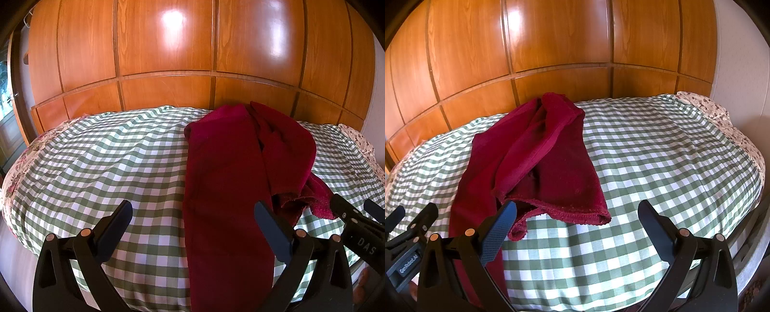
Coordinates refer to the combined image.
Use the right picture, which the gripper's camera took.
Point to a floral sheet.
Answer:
(722, 120)

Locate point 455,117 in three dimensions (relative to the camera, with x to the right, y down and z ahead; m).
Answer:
(-0.558, -0.199, 0.501)

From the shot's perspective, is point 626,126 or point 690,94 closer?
point 626,126

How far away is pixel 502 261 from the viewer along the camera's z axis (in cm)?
13.8

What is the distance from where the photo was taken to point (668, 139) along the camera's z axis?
0.331 meters

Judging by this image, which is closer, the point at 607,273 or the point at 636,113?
the point at 607,273

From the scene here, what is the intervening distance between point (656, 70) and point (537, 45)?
1.710 feet

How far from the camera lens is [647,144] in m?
0.311

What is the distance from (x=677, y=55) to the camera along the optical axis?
0.458 metres

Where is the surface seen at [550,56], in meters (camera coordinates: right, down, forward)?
(-0.095, -0.380, 0.444)

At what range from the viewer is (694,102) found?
1.671ft

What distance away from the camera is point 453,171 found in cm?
26.0

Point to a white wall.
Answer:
(741,60)

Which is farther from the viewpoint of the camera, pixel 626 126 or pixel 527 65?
pixel 527 65

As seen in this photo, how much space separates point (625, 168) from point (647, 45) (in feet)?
1.894

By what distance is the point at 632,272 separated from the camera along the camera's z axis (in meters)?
0.130

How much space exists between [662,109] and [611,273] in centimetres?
53.9

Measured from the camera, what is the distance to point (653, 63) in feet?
1.629

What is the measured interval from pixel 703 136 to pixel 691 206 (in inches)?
12.33
